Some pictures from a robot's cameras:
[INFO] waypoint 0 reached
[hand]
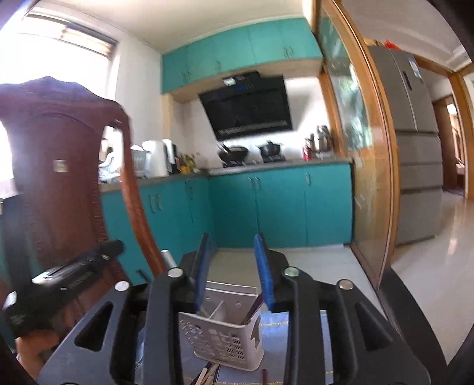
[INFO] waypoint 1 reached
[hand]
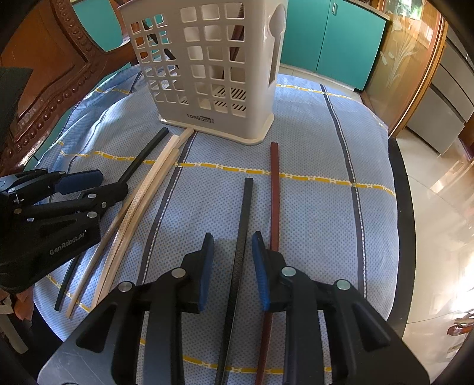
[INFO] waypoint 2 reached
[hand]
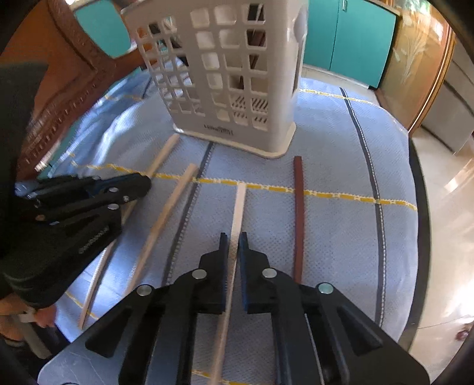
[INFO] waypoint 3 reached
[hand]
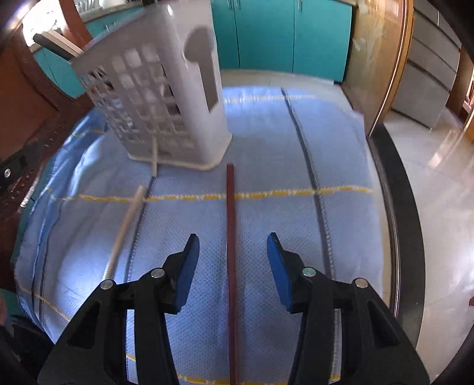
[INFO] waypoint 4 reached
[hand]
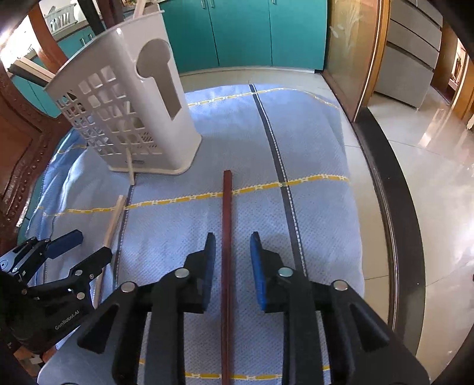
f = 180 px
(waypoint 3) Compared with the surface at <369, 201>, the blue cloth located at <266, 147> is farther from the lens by five centimetres.
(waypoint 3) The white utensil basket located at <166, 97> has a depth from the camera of twelve centimetres.
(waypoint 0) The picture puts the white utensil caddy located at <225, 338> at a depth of twenty-three centimetres.
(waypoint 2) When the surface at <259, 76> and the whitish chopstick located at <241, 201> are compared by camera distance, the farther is the whitish chopstick located at <241, 201>.
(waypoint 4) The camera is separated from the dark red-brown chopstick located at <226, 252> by fourteen centimetres.
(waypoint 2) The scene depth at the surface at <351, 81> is one hundred three centimetres.
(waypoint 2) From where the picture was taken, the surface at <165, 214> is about fourteen centimetres away.
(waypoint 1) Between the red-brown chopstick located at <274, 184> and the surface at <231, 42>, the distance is twelve centimetres.
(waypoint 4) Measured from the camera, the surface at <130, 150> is seventeen centimetres away.
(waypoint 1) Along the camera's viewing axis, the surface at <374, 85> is ninety-two centimetres out.
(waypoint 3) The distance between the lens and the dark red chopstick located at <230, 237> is fourteen centimetres.
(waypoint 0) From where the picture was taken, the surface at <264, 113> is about two hundred nineteen centimetres away.
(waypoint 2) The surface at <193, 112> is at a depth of sixteen centimetres.
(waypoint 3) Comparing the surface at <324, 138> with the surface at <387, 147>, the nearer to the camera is the surface at <324, 138>.
